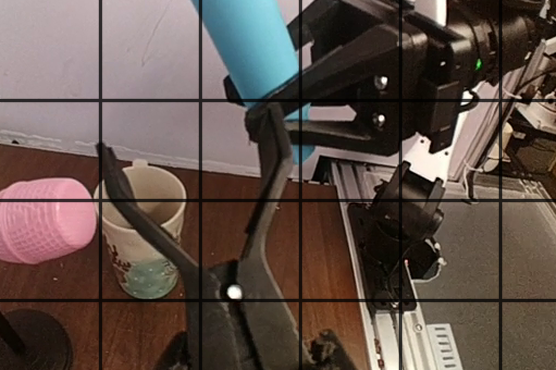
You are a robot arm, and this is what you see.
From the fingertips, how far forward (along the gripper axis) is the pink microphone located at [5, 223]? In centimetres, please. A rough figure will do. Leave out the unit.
6
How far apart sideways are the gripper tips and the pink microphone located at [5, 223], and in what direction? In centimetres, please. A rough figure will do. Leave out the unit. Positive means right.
-12
